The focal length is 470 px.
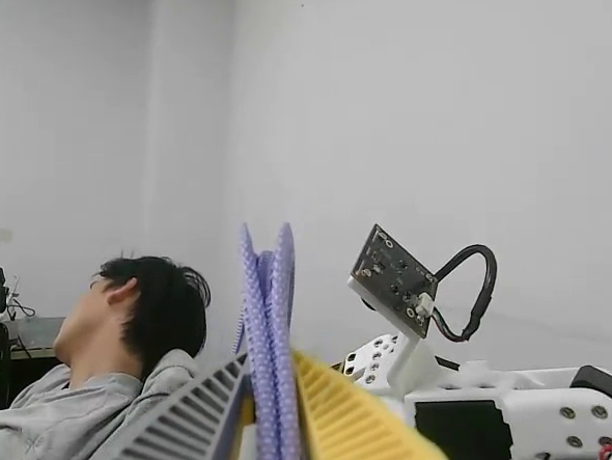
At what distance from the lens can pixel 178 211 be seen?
134.7cm

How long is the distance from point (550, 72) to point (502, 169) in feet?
0.453

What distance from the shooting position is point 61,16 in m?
1.374

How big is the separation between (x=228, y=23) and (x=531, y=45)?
0.967 meters

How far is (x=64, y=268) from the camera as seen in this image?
1.392 m

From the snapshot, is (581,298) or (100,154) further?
(100,154)

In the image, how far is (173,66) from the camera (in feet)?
4.484

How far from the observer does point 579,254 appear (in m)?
0.586

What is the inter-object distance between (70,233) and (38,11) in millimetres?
654

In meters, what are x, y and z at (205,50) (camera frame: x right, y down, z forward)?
(-0.293, -0.526, 1.371)

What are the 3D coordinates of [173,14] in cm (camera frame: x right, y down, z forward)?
(-38.9, -63.4, 137.3)

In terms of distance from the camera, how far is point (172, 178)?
1.353m

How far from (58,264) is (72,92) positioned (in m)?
0.511

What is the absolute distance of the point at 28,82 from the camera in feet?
4.428

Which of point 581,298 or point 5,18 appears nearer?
point 581,298

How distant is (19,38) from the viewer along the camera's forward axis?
52.72 inches

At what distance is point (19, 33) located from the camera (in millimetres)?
1339

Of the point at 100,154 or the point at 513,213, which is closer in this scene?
the point at 513,213

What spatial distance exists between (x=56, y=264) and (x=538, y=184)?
51.16 inches

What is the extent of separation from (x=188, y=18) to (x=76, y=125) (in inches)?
18.12

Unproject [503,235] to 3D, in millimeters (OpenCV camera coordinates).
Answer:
(272, 7, 661)
